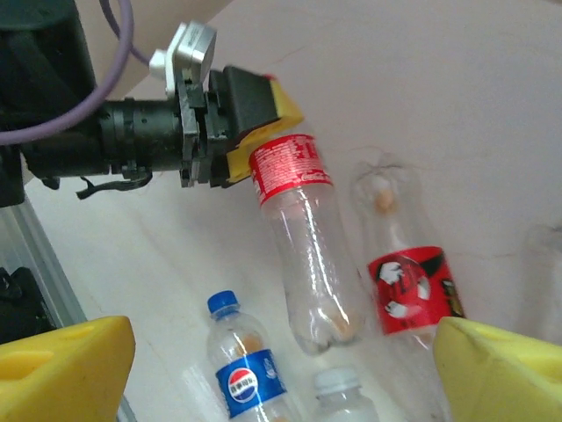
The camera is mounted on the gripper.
**Question:** How far does the red-and-black label at (408, 281) lie from the point of view of this shot, in m? Answer in JSON.
**Answer:** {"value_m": 0.280}

**Question:** Camera distance of the red-capped bottle at (303, 238), in m? Answer in JSON.
**Answer:** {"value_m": 0.250}

**Question:** Distance of the spot at pixel (212, 127) from the lens, in m? Answer in JSON.
**Answer:** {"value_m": 0.243}

**Question:** Find the distance between the blue-labelled bottle at (241, 374) and the camera. Report lengths in m. Answer in JSON.
**Answer:** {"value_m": 0.299}

**Question:** Distance of the red-capped bottle at (303, 238) relative to the red-and-black label at (408, 281), in m? Answer in JSON.
**Answer:** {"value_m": 0.100}

